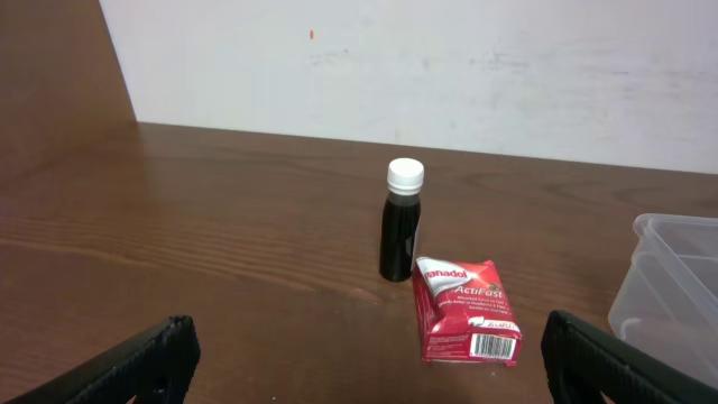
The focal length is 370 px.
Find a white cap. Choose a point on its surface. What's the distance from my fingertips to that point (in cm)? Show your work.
Where the fingertips would meet: pixel (358, 332), depth ≈ 9.5 cm
White cap: pixel (405, 177), depth ≈ 29.6 cm
Forward = object depth - fingertip depth = 29.6 - 9.5 = 20.1 cm
Right of the fingertips ≈ 3.6 cm
Down from the fingertips ≈ -5.4 cm
Distance = √(forward² + right² + down²) = √(20.1² + 3.6² + (-5.4)²) = 21.1 cm
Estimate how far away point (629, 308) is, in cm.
26.7
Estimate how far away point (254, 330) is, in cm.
29.5
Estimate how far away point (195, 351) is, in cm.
9.7
